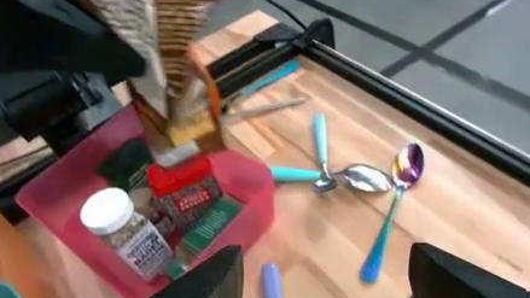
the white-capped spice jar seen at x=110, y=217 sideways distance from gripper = Left by 17.4cm.
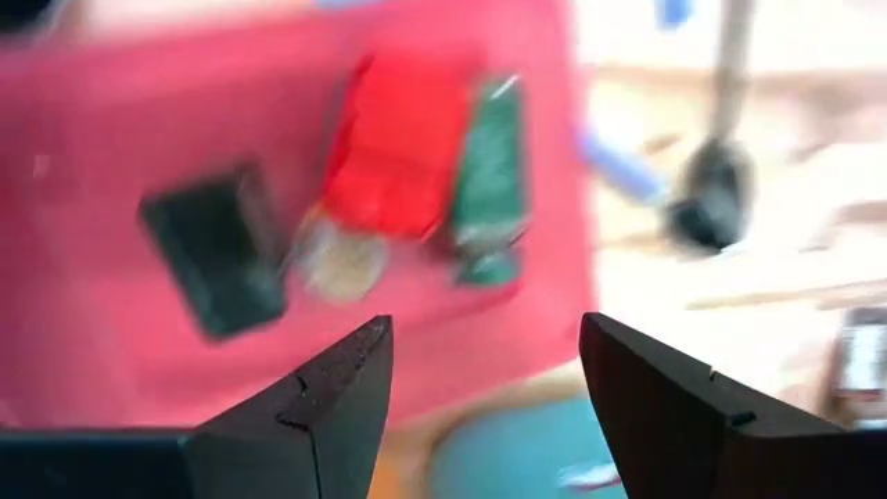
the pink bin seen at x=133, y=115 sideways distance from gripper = Left by 15.5cm.
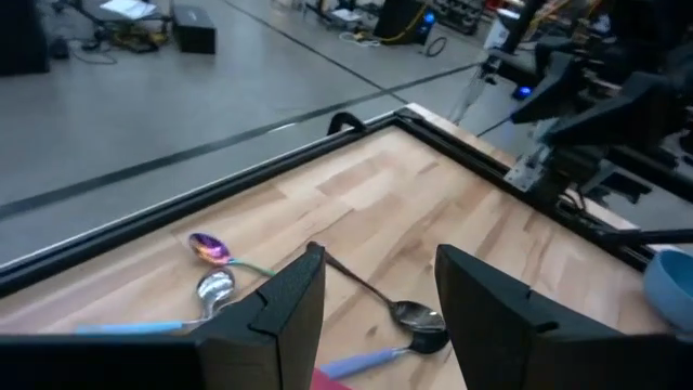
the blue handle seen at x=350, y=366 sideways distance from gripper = Left by 1.0cm.
